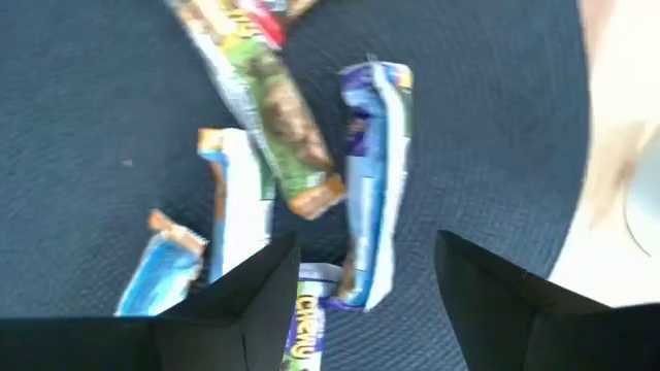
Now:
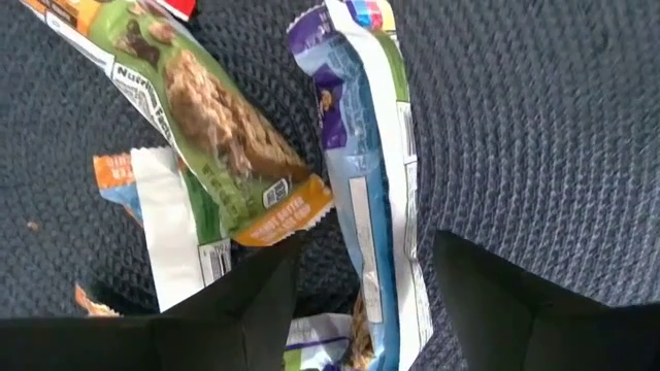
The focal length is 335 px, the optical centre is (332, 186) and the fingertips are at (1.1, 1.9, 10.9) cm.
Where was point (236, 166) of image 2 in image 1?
[300, 157]
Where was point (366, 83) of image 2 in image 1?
[386, 122]
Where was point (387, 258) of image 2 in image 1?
[375, 231]
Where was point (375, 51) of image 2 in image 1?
[396, 102]
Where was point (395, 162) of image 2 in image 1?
[395, 174]
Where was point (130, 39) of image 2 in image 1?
[249, 63]
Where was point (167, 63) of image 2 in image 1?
[270, 83]
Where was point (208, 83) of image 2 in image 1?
[295, 102]
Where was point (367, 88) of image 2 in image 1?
[387, 125]
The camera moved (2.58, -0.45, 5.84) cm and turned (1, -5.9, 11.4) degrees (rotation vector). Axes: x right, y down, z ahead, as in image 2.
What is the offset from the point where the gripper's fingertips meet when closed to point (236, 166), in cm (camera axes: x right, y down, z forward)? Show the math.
Match in image 1: (300, 157)
Lens distortion: small
Corrected for the turn = (300, 157) rotated by (-1, 5.9, -11.4) degrees = (330, 166)
Shift in x = 330 − 236 = 94 px
Pixels from centre = 330 − 332 = -2 px
Depth = (focal length × move right − pixels from centre × move ahead) ÷ shift = (335 × 2.58 − (-2) × 5.84) ÷ 94 = (864.3 − (-11.68)) ÷ 94 = 875.98 ÷ 94 = 9.3 cm
Right of the camera = (x − centre x) × depth ÷ focal length = (236 − 332) × 9.3 ÷ 335 = -2.7 cm
Down from the camera = (y − centre y) × depth ÷ focal length = (166 − 186) × 9.3 ÷ 335 = -0.6 cm
Offset = (right, down, depth) − fingertips = (-2.7, -0.6, 9.3) − (1.1, 1.9, 10.9) = (-3.8, -2.5, -1.6) cm
Between the fingers? no
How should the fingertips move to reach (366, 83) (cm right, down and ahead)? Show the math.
Match in image 1: (386, 122)
Lens distortion: small
Corrected for the turn = (386, 122) rotated by (-1, 5.9, -11.4) degrees = (408, 114)
Shift in x = 408 − 366 = 42 px
Pixels from centre = 408 − 332 = 76 px
Depth = (focal length × move right − pixels from centre × move ahead) ÷ shift = (335 × 2.58 − 76 × 5.84) ÷ 42 = (864.3 − 443.84) ÷ 42 = 420.46 ÷ 42 = 10.0 cm
Right of the camera = (x − centre x) × depth ÷ focal length = (366 − 332) × 10.0 ÷ 335 = 1.0 cm
Down from the camera = (y − centre y) × depth ÷ focal length = (83 − 186) × 10.0 ÷ 335 = -3.1 cm
Offset = (right, down, depth) − fingertips = (1.0, -3.1, 10.0) − (1.1, 1.9, 10.9) = (-0.1, -5.0, -0.9) cm
Between the fingers? no
